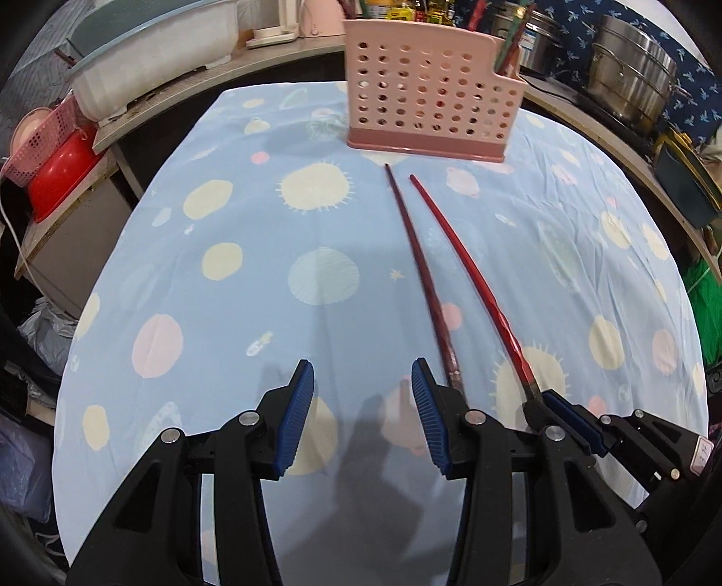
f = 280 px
Prompt: What depth would a depth sensor at the camera report for the spot at pixel (226, 281), in inches? A rough figure will do.
Response: About 7 inches.

Prompt: How far is the spot at pixel (421, 307) from where the picture was taken, in inches? A rough figure will do.
Response: About 7 inches.

Prompt: How far does the spot at pixel (465, 187) lie from the point of view of this shot, in inches? A rough figure will do.
Response: About 9 inches.

Prompt: What depth would a depth sensor at the camera report for the spot at pixel (248, 323), in inches? A rough figure will do.
Response: About 7 inches.

Prompt: From the camera, how far is the spot at pixel (266, 282), in inches? A rough figure will do.
Response: About 7 inches.

Prompt: Could you tell me how far apart the spot at pixel (361, 397) and the spot at pixel (266, 282) really are, in inches? A rough figure will do.
Response: About 4 inches.

